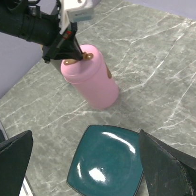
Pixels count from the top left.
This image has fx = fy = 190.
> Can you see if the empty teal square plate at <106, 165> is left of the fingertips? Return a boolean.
false
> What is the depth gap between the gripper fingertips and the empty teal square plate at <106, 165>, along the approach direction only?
That'd be 11.1 cm.
